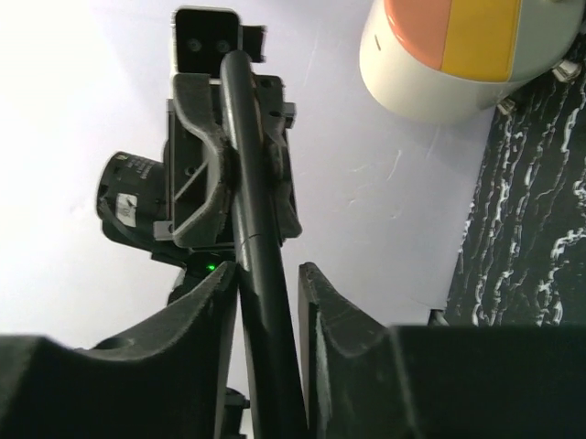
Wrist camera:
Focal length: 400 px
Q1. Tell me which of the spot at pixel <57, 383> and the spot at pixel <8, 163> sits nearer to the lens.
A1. The spot at pixel <57, 383>

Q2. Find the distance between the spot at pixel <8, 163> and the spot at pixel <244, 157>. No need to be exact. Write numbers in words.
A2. Seventy-eight centimetres

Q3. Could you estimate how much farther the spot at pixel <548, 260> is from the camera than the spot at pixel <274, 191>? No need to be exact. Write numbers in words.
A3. Thirty-four centimetres

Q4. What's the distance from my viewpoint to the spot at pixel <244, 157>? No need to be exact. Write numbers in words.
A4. Fourteen centimetres

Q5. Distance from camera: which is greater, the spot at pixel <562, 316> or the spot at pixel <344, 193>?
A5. The spot at pixel <344, 193>

